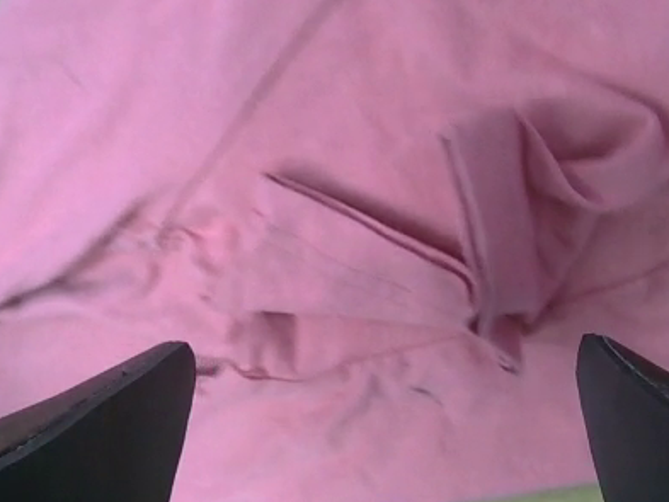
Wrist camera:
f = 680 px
Query: Between point (390,28) and point (17,22), which is nearer the lens?
Result: point (390,28)
Query: Figure out whether point (329,80) or point (526,92) is nearer the camera.
Result: point (526,92)
Query: So how far away from us is point (120,290) in this picture (cm)?
Result: 30.5 cm
